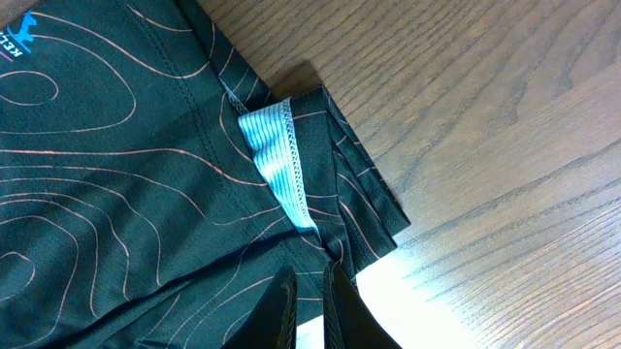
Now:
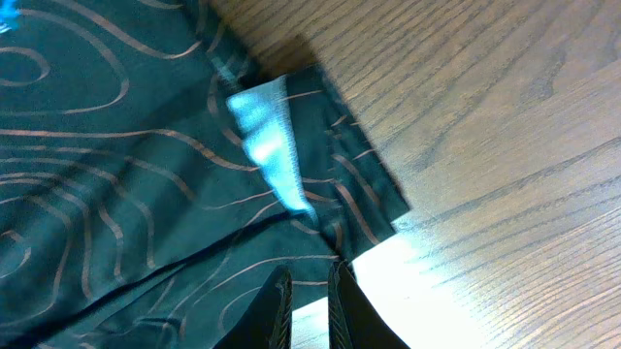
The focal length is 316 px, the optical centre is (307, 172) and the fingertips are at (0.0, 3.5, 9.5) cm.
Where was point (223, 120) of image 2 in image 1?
[232, 139]
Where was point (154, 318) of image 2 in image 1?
[155, 341]
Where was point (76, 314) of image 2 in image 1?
[78, 332]
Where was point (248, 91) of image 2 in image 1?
[257, 112]
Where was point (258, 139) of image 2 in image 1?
[266, 156]
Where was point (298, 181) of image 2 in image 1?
[303, 198]
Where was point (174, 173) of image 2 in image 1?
[182, 190]
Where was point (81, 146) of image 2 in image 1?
[88, 165]
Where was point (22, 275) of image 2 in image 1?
[26, 296]
